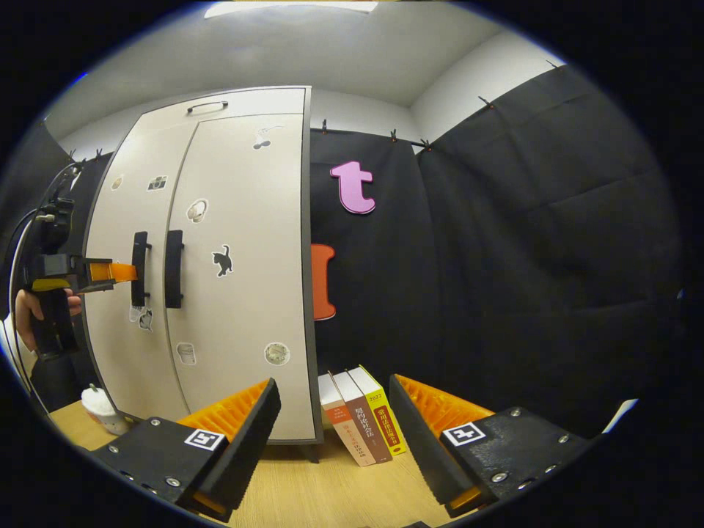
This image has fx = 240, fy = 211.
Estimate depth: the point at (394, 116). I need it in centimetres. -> The point at (394, 116) lies at roughly 170.1cm from the camera.
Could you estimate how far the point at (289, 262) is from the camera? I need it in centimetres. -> The camera is separated from the point at (289, 262) by 37.5cm.
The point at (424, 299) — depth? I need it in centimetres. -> The point at (424, 299) has a depth from the camera of 90.7cm.
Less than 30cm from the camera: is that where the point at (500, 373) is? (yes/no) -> No.
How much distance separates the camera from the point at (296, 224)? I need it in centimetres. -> The distance between the lens and the point at (296, 224) is 38.6cm.
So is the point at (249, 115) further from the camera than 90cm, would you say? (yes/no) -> No.
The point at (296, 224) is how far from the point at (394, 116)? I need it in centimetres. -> The actual distance between the point at (394, 116) and the point at (296, 224) is close to 201.4cm.
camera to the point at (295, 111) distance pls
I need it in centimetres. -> In camera coordinates, the point at (295, 111) has a depth of 42.6cm.
